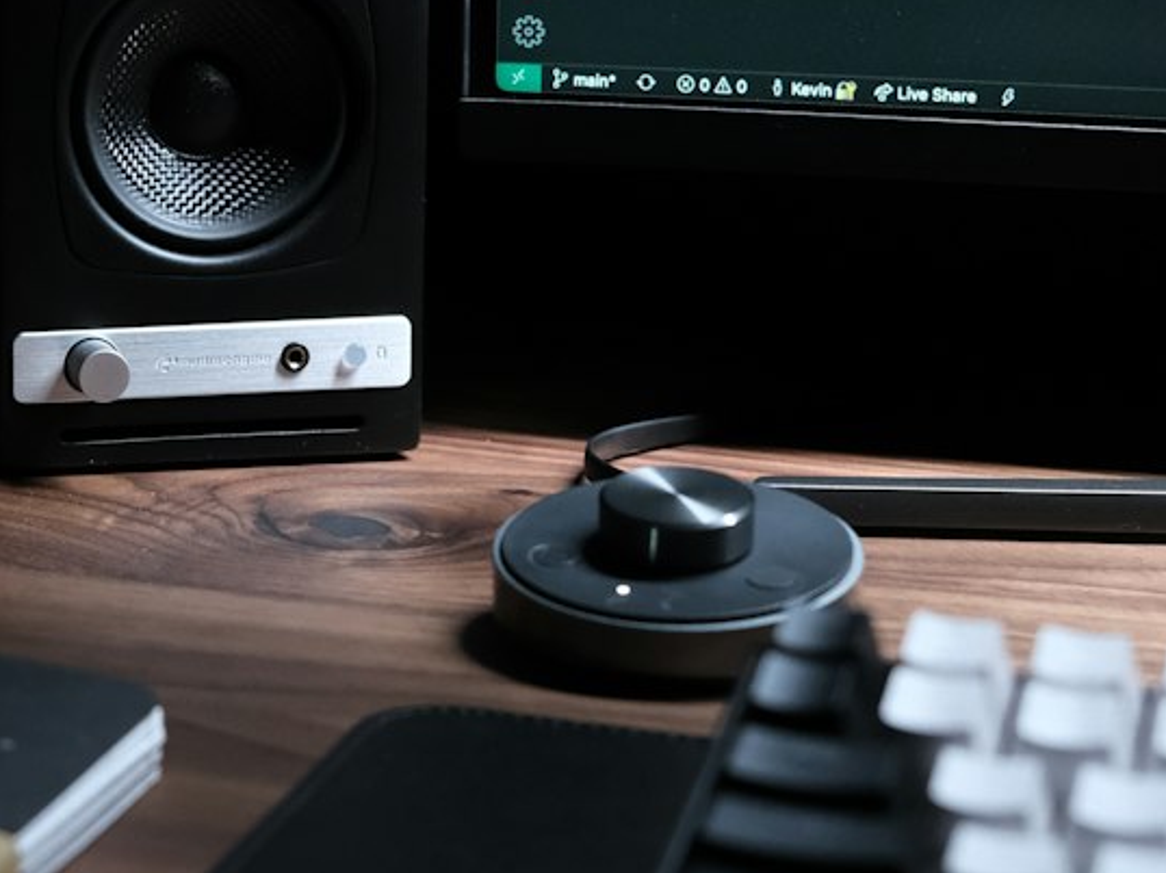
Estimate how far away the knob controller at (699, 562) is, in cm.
64.9
